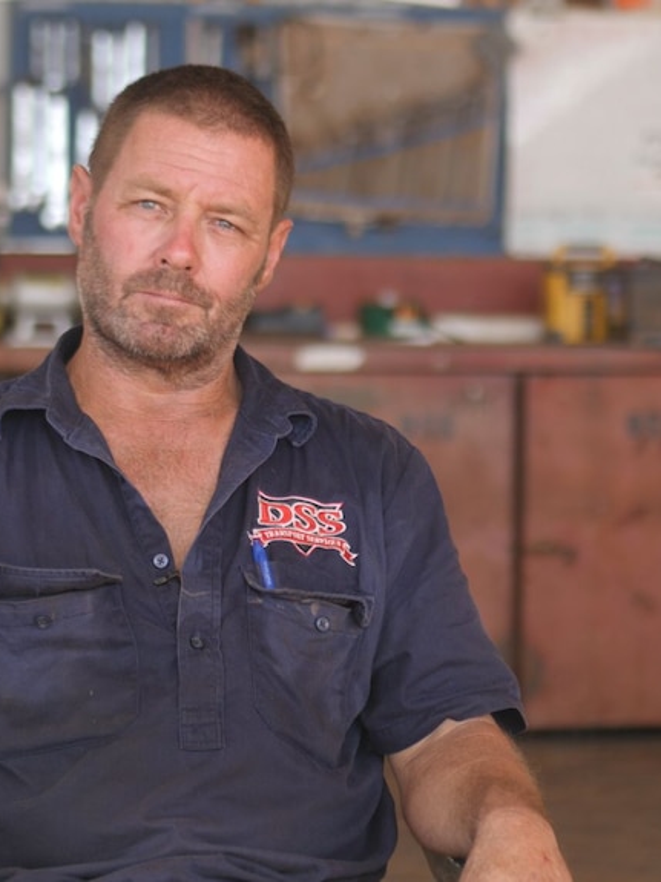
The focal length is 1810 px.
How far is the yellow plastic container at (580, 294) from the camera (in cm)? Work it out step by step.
Edge pixels: (579, 244), (579, 344)
Real size ≈ 27.3 cm
Apparent size = 344 − 244 = 100 px
Distance = focal length × real size / apparent size = 1810 × 27.3 / 100 = 494.1 cm
